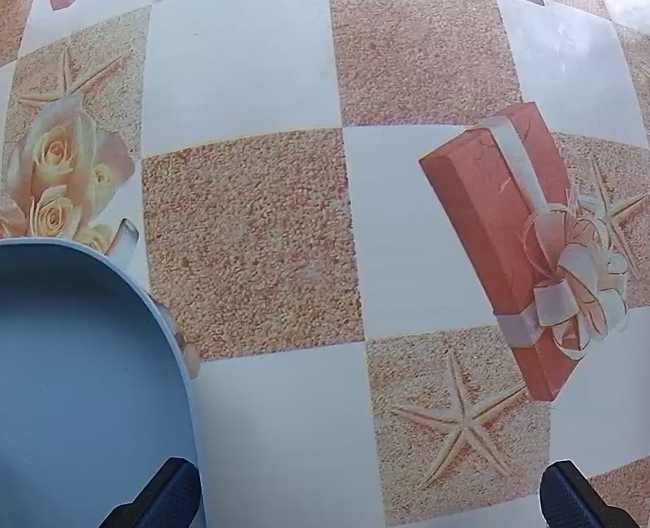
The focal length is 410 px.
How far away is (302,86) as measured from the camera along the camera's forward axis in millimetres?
196

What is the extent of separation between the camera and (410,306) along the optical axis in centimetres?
19.4

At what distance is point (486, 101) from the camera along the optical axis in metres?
0.199

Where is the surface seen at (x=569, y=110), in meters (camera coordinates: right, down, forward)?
(0.138, -0.098, 0.200)

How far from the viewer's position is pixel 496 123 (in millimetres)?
199

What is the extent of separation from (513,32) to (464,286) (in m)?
0.160

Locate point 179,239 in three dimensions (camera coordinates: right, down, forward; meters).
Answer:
(-0.070, -0.014, 0.192)

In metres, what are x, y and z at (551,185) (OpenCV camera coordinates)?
(0.121, -0.048, 0.198)

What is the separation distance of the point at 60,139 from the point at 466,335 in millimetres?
246

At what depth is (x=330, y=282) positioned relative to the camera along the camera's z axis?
193 mm

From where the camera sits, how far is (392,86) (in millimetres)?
198

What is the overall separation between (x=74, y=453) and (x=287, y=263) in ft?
0.493

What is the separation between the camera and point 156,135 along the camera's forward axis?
7.60 inches

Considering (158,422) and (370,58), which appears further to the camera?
(370,58)

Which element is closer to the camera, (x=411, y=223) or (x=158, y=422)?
(x=158, y=422)

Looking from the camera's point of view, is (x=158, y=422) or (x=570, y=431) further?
(x=570, y=431)

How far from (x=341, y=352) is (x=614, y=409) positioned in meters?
0.174

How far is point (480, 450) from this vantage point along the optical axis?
0.192m

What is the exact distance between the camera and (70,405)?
6.74 inches

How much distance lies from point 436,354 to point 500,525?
0.384 feet
